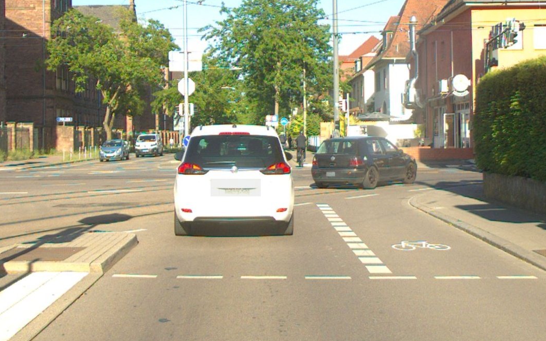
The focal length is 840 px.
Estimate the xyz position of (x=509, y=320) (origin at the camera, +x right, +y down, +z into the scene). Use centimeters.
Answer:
(195, 118, 696)

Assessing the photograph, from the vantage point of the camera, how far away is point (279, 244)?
1174 cm

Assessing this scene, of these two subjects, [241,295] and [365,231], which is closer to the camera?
[241,295]

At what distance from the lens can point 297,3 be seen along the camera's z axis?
78.0 m

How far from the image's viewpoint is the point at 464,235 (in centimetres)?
1254

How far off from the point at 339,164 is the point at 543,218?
29.6ft

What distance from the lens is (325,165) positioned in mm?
22426

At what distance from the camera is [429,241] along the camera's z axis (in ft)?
39.3

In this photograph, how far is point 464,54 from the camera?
4276 centimetres

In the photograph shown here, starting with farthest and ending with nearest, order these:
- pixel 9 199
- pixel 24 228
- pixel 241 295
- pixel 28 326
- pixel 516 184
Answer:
pixel 9 199 > pixel 516 184 > pixel 24 228 > pixel 241 295 > pixel 28 326

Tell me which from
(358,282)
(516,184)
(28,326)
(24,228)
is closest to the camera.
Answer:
(28,326)

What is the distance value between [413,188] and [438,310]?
587 inches

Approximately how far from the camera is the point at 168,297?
7.99 metres

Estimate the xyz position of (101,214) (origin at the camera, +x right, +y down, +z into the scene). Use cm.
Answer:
(-330, 80, 1625)

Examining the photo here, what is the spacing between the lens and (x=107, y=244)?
10.7 metres

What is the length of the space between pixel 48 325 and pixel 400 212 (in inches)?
408

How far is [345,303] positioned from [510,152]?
9156mm

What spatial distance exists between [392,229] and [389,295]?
5.51m

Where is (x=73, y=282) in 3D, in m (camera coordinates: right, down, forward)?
(-2.01, 1.07, 8.54)

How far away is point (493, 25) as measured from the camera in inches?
1621

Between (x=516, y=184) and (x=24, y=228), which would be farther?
(x=516, y=184)

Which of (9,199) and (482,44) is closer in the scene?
(9,199)

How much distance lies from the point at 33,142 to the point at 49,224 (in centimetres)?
5343
